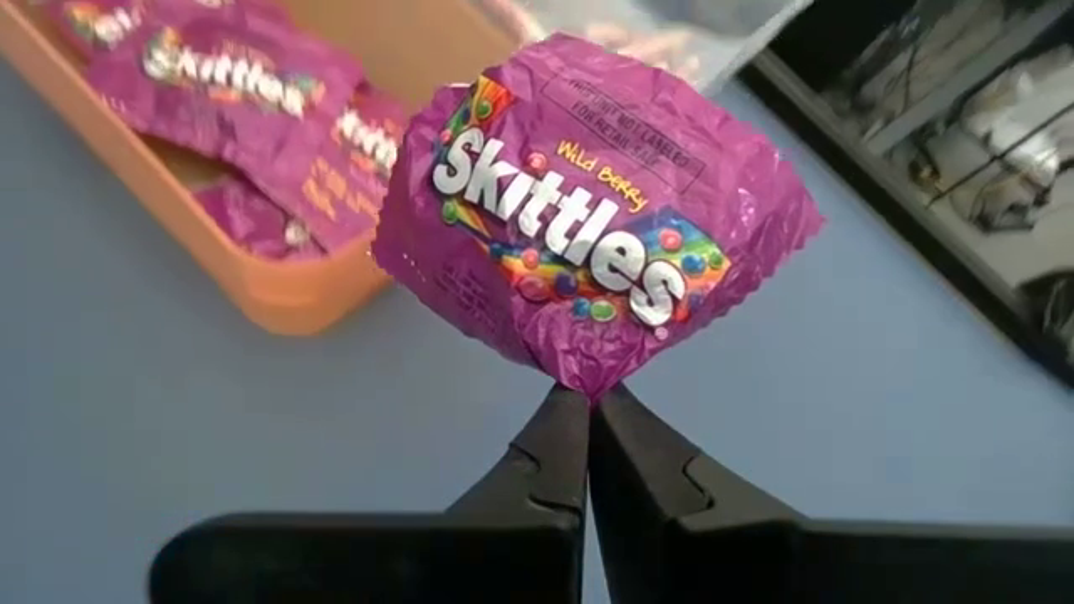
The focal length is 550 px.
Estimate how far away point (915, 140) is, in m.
2.412
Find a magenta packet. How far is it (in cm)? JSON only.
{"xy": [598, 210], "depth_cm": 10.0}
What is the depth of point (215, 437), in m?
0.171
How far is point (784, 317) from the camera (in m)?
0.298
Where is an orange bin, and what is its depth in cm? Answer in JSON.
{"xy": [423, 42], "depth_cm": 22.3}
